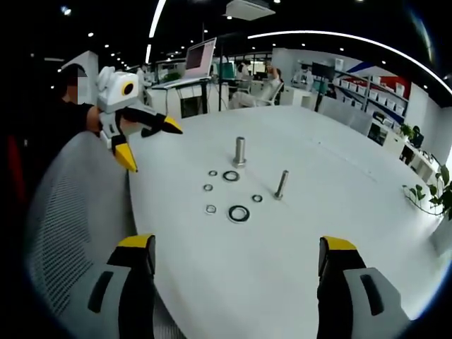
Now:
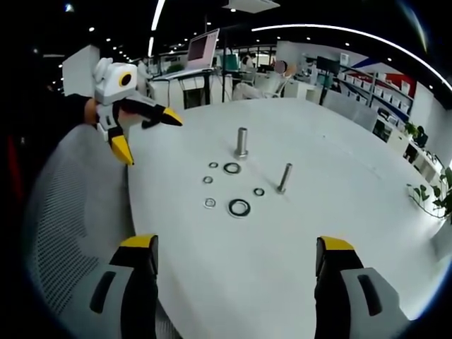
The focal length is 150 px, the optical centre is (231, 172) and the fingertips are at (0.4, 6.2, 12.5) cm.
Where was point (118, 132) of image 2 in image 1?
[121, 140]
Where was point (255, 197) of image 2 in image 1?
[254, 203]
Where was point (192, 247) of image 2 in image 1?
[193, 251]
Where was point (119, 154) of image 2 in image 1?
[122, 161]
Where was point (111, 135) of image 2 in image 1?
[115, 142]
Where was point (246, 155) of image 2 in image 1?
[244, 163]
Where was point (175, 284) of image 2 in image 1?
[175, 287]
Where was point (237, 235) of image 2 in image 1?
[237, 240]
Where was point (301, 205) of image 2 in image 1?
[298, 209]
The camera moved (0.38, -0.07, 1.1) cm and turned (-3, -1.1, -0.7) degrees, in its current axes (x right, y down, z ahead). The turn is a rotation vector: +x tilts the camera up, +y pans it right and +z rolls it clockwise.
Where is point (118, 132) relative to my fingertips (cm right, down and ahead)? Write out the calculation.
Same point in image 1: (121, 140)
Lens distortion: too large to triangulate
Estimated depth ≈ 16.4 cm
Right of the camera ≈ -16.2 cm
Down from the camera ≈ -5.8 cm
From the fingertips = (right, down, depth) - fingertips = (-16.2, -5.8, 16.4) - (0.4, 6.2, 12.5) = (-16.6, -12.0, 3.9) cm
If I closed now, would that point be between the fingertips? no
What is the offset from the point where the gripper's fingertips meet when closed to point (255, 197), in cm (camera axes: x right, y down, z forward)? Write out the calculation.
Same point in image 1: (254, 203)
Lens distortion: small
Without the rotation = (254, 203) rotated by (3, 1.1, 0.7) degrees = (256, 195)
Shift in y = 195 - 197 = -2 px, too small to triangulate
Estimated depth ≈ 24.4 cm
Right of the camera = (x - centre x) × depth / focal length = (255 - 231) × 24.4 / 150 = 3.9 cm
Down from the camera = (y - centre y) × depth / focal length = (197 - 172) × 24.4 / 150 = 4.1 cm
From the fingertips = (right, down, depth) - fingertips = (3.9, 4.1, 24.4) - (0.4, 6.2, 12.5) = (3.5, -2.1, 11.9) cm
If I closed now, would that point be between the fingertips? no
